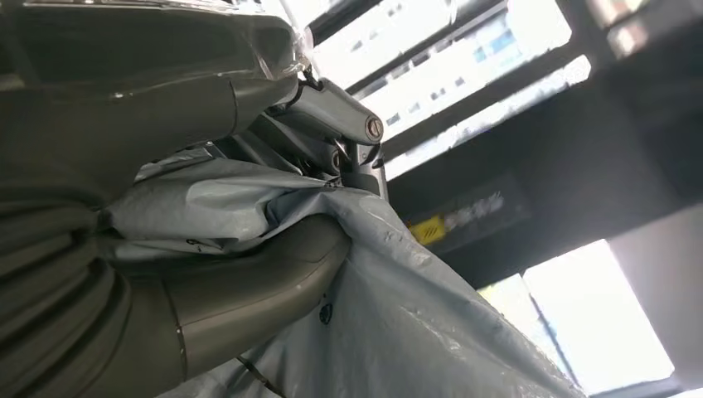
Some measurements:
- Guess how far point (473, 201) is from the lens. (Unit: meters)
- roughly 0.345 metres
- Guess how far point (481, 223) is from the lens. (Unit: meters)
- roughly 0.343 metres
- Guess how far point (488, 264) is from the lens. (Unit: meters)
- roughly 0.344 metres
